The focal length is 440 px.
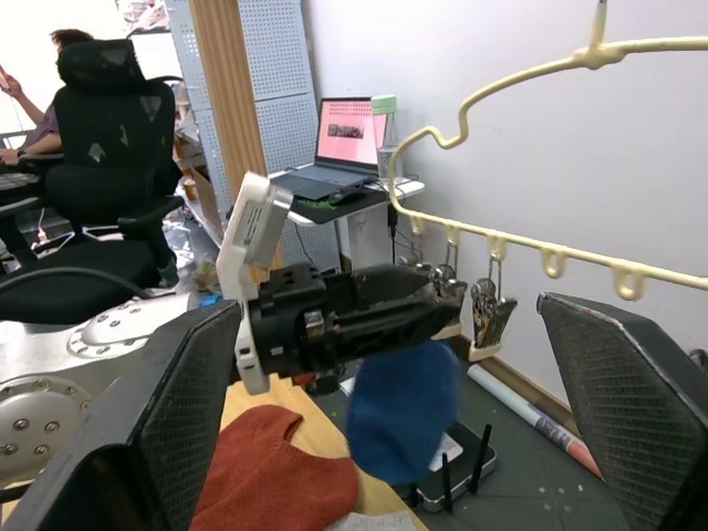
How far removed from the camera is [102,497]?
0.057 meters

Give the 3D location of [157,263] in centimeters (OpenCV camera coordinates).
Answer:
(-58.4, 0.0, 127.0)

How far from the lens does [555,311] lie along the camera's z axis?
0.328 ft

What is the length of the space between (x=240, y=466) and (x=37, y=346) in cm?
25.0

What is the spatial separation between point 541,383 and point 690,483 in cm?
124.2

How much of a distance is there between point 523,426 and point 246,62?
1161mm

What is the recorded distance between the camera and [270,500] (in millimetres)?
363

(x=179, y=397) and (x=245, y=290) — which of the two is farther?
(x=245, y=290)

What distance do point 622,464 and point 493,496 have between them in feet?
3.699

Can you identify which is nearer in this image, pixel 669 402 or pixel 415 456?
pixel 669 402

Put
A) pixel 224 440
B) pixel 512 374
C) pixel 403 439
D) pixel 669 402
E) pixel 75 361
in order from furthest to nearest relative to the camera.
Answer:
pixel 512 374 > pixel 224 440 > pixel 403 439 > pixel 75 361 > pixel 669 402

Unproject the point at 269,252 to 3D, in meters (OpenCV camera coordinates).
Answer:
(-0.042, -0.005, 0.210)

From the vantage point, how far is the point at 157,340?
7.7 centimetres

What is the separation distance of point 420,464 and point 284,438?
18.7 cm

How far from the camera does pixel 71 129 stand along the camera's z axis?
1394 millimetres

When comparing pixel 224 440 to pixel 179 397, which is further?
pixel 224 440

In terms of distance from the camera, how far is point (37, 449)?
0.192 metres

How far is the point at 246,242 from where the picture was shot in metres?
0.202

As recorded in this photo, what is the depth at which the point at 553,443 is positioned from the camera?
3.744 ft

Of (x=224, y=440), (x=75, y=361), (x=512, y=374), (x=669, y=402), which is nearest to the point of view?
(x=669, y=402)

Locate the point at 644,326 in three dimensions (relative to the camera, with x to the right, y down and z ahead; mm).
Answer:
(51, 11, 76)

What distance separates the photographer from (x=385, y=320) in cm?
22.2

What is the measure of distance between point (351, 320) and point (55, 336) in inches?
5.89
